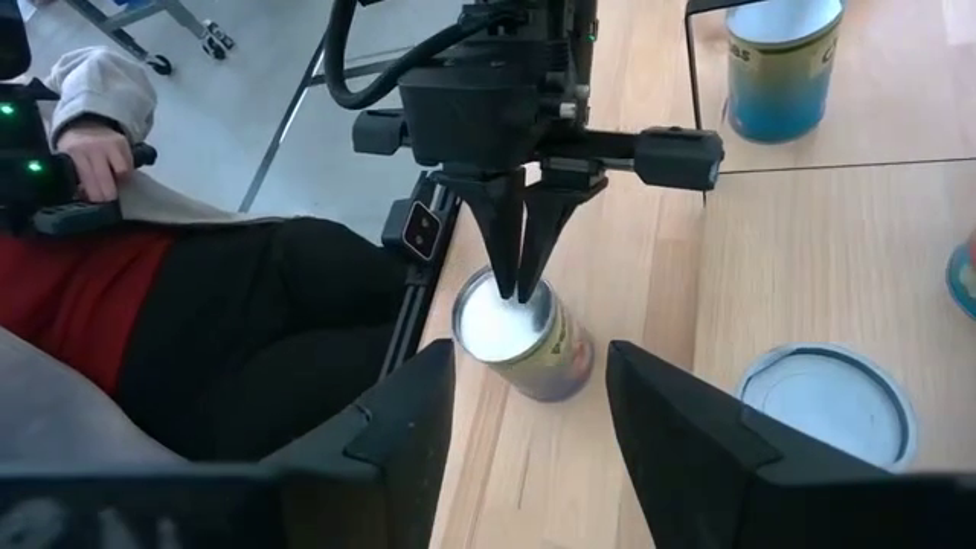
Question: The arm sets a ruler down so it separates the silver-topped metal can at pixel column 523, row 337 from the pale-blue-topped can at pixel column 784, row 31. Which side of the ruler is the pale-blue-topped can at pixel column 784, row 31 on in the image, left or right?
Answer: Right

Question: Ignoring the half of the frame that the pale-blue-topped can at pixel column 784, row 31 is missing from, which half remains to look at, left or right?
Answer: Right

